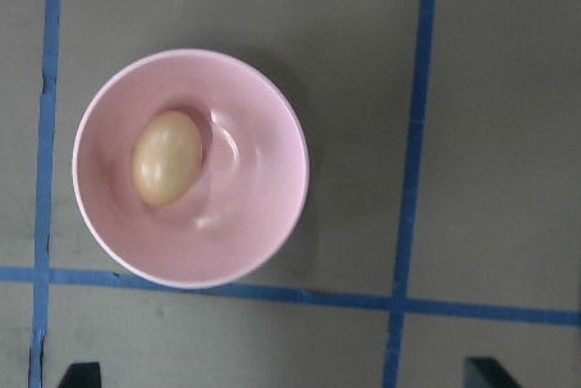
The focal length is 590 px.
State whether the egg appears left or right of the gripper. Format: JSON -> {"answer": "left"}
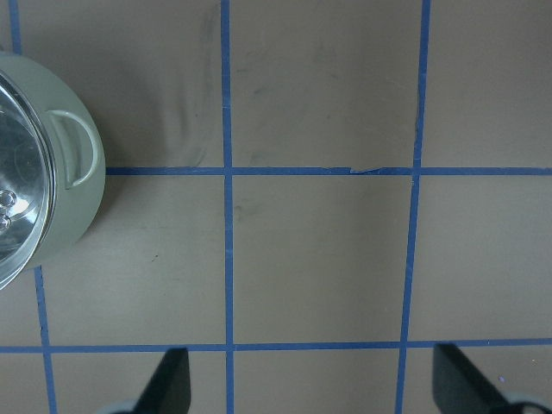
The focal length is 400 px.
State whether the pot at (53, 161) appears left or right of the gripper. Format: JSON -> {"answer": "left"}
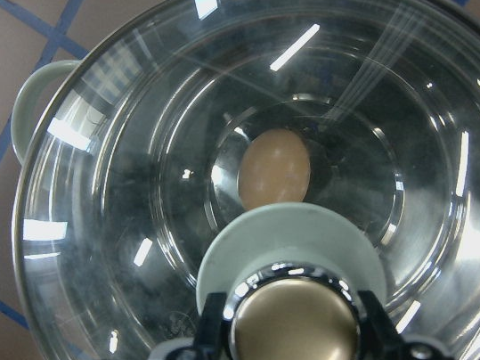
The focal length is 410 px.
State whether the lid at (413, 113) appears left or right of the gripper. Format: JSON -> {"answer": "right"}
